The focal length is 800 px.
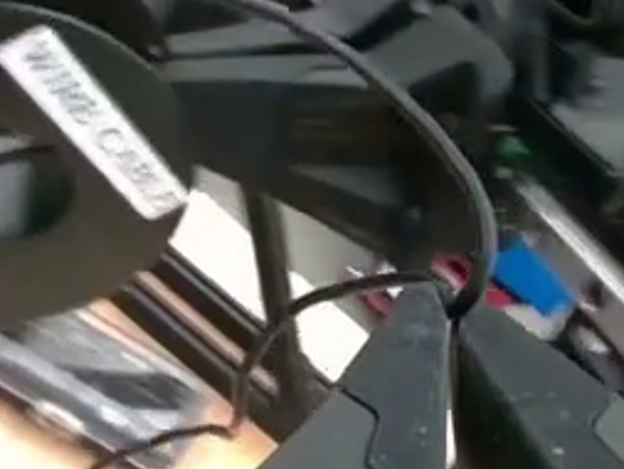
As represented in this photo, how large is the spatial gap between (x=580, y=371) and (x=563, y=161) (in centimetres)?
9.7

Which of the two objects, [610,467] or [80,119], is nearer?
[610,467]

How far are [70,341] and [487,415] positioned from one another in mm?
469

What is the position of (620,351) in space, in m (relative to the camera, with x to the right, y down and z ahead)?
(0.059, 0.022, 0.149)

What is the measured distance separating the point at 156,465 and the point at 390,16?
15.24 inches

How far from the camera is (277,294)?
554 mm

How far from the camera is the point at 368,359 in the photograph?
0.08m

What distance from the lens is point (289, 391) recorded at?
580mm

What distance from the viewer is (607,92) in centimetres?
17.9

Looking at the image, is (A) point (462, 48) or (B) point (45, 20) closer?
(B) point (45, 20)

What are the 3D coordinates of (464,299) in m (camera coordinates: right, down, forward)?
(0.020, 0.008, 0.101)

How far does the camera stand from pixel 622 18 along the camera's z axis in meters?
0.17

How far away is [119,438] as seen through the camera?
498 mm

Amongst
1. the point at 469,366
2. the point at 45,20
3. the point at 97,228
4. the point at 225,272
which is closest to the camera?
the point at 469,366

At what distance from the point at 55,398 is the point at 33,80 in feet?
1.28

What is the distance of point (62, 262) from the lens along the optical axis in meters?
0.15

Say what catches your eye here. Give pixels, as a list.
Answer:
- cord (408,109)

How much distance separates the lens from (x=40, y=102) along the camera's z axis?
0.13 m
